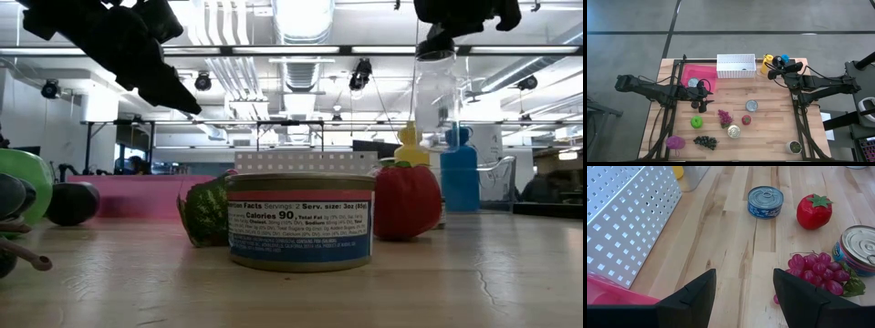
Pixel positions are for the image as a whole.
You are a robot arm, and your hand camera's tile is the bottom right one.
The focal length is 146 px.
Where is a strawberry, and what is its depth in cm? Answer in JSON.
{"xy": [814, 211], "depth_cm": 27.5}
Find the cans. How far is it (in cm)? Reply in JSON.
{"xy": [765, 201], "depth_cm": 32.6}
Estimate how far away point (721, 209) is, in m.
0.371
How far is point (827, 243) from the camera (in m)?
0.295
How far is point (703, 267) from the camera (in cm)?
28.0
